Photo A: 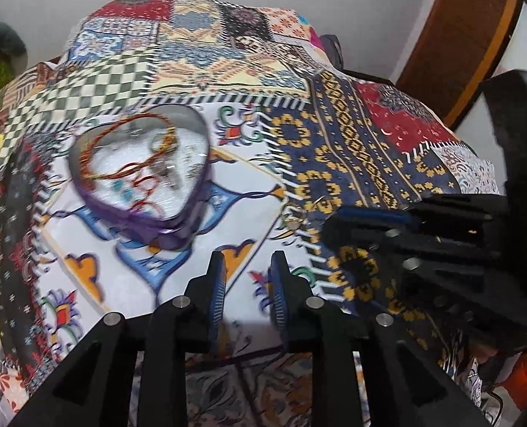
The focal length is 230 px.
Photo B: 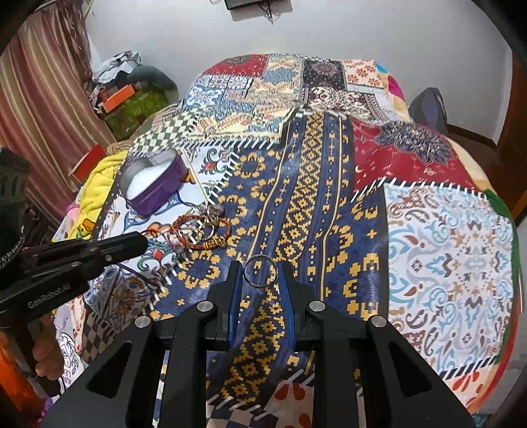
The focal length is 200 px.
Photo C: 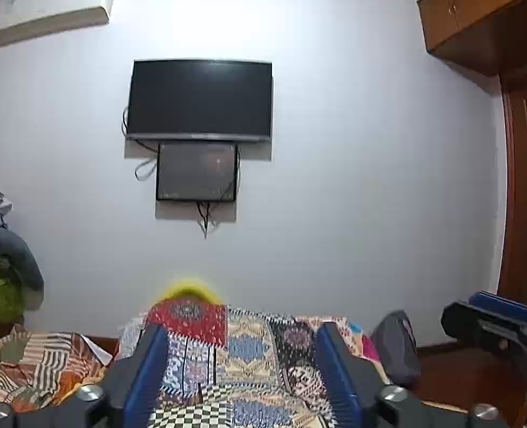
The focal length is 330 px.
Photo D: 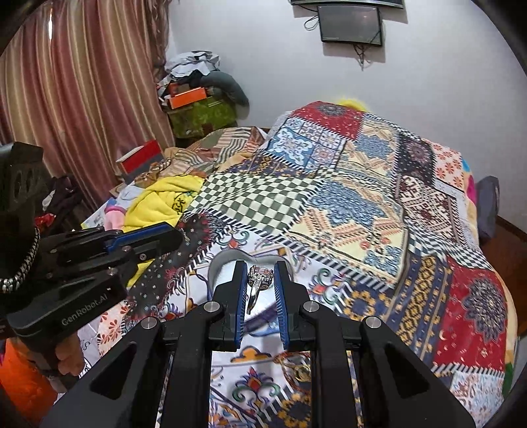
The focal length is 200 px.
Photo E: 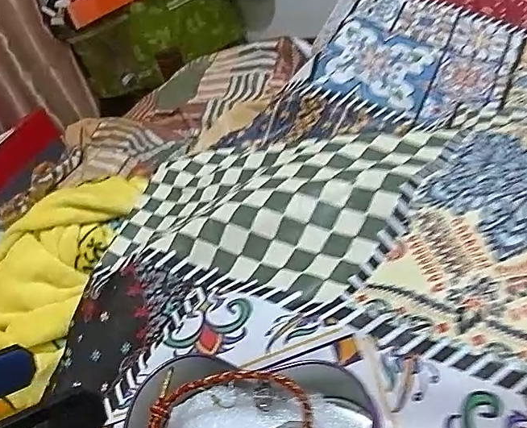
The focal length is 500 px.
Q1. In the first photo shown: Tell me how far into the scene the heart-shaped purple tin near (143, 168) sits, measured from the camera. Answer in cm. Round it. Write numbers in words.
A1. Twelve centimetres.

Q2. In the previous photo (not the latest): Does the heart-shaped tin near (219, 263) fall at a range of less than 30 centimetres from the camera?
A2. Yep.

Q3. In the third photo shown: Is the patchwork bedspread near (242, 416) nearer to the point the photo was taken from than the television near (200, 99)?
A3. Yep.

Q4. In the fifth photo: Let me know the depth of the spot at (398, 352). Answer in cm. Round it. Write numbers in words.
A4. Nineteen centimetres.

